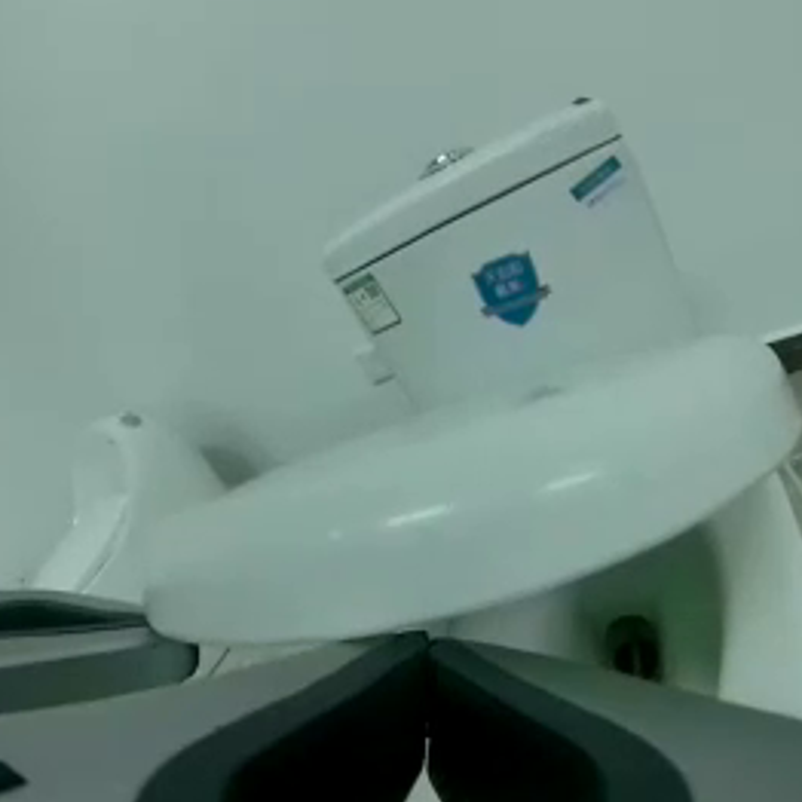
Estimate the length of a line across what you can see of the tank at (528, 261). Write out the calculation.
Physical span ≈ 31.6 cm
Edges: (366, 327), (653, 212)
Apparent span = √((653 − 366)² + (327 − 212)²) = 309 px
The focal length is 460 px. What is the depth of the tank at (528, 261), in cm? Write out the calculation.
Depth = focal length × physical span ÷ apparent span = 460 × 31.6 ÷ 309 = 47.0 cm
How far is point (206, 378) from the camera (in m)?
1.141
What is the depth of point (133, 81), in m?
0.714
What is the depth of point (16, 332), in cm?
116.9
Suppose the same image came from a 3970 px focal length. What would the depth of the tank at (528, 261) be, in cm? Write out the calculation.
Depth = focal length × physical span ÷ apparent span = 3970 × 31.6 ÷ 309 = 406.0 cm
